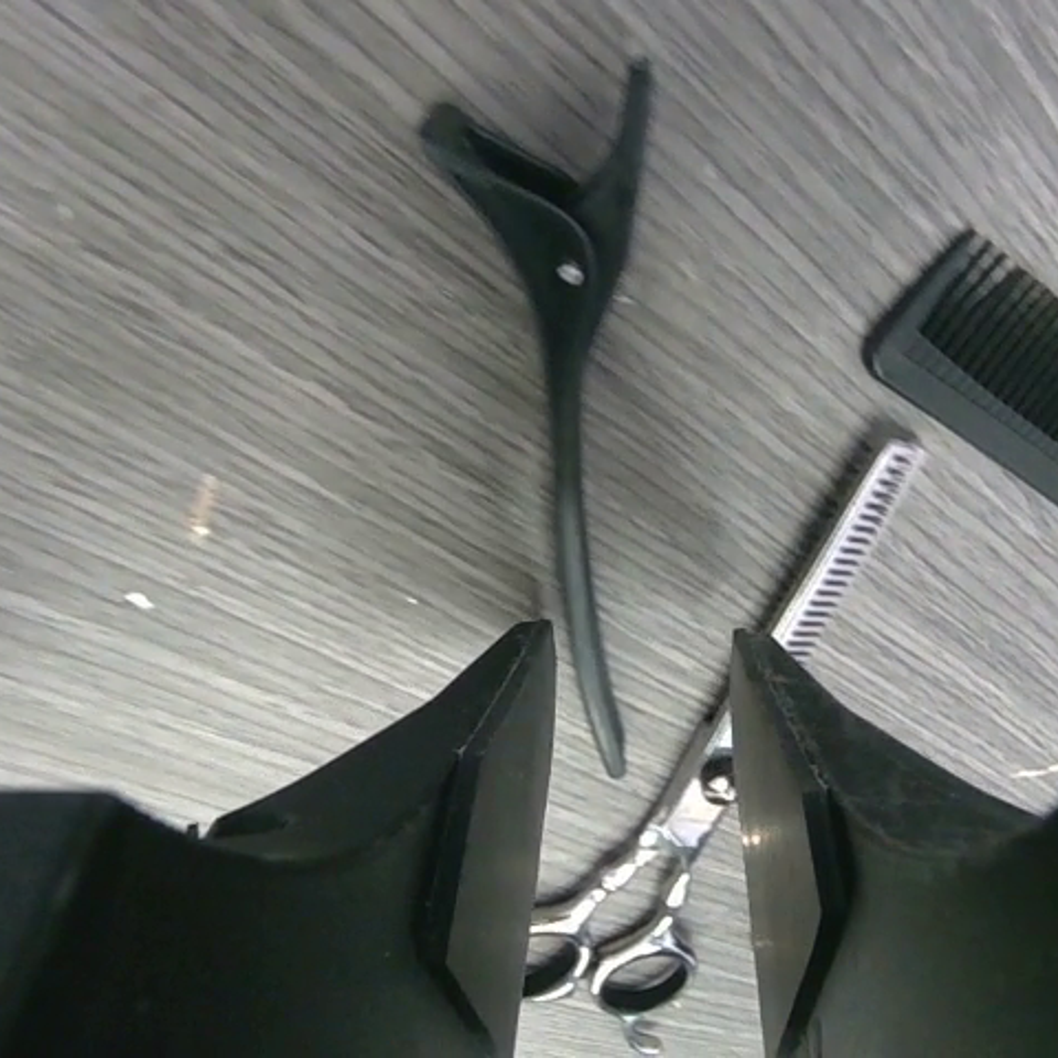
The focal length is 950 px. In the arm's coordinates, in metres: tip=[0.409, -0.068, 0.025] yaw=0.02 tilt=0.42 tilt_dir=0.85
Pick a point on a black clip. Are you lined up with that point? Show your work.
Black clip: pixel (560, 219)
Where the gripper would land: (619, 614)
Gap right in the picture ≈ -0.008 m
Gap up in the picture ≈ 0.065 m
Picture right, in the arm's axes = (cos(yaw), sin(yaw)) = (cos(0.02), sin(0.02)) = (1.000, 0.020)
Picture up, in the arm's axes = (-sin(yaw), cos(yaw)) = (-0.020, 1.000)
Move = gap right × picture right + gap up × picture up = -0.008 × (1.000, 0.020) + 0.065 × (-0.020, 1.000) = (-0.009, 0.065) m
Target = tip + move = (0.409, -0.068) + (-0.009, 0.065) = (0.400, -0.003) m
Distance to move = √((-0.009)² + 0.065²) = 0.066 m
Lined up (within 0.02 m)? 0.066 ≥ 0.02, so no
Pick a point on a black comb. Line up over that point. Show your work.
Black comb: pixel (981, 347)
Where the gripper would land: (619, 614)
Gap right in the picture ≈ 0.056 m
Gap up in the picture ≈ 0.042 m
Picture right, in the arm's axes = (cos(yaw), sin(yaw)) = (cos(0.02), sin(0.02)) = (1.000, 0.020)
Picture up, in the arm's axes = (-sin(yaw), cos(yaw)) = (-0.020, 1.000)
Move = gap right × picture right + gap up × picture up = 0.056 × (1.000, 0.020) + 0.042 × (-0.020, 1.000) = (0.055, 0.043) m
Target = tip + move = (0.409, -0.068) + (0.055, 0.043) = (0.464, -0.025) m
Distance to move = √(0.055² + 0.043²) = 0.070 m
Lined up before moving (within 0.02 m)? 0.070 ≥ 0.02, so no
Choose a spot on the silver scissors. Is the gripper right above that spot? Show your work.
Silver scissors: pixel (580, 959)
Where the gripper would land: (619, 614)
Gap right in the picture ≈ -0.011 m
Gap up in the picture ≈ -0.090 m
Picture right, in the arm's axes = (cos(yaw), sin(yaw)) = (cos(0.02), sin(0.02)) = (1.000, 0.020)
Picture up, in the arm's axes = (-sin(yaw), cos(yaw)) = (-0.020, 1.000)
Move = gap right × picture right + gap up × picture up = -0.011 × (1.000, 0.020) + (-0.090) × (-0.020, 1.000) = (-0.009, -0.090) m
Target = tip + move = (0.409, -0.068) + (-0.009, -0.090) = (0.400, -0.158) m
Distance to move = √((-0.009)² + (-0.090)²) = 0.090 m
Lined up (within 0.02 m)? 0.090 ≥ 0.02, so no
